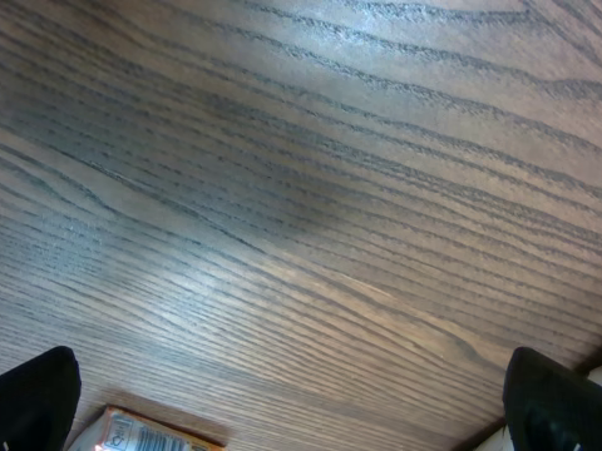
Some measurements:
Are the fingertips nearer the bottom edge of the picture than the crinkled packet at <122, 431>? no
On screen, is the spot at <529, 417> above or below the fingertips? below
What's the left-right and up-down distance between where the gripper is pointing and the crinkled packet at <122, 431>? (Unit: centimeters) 8.2 centimeters left, 11.2 centimeters down
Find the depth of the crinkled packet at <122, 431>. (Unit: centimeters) 20.6 centimeters
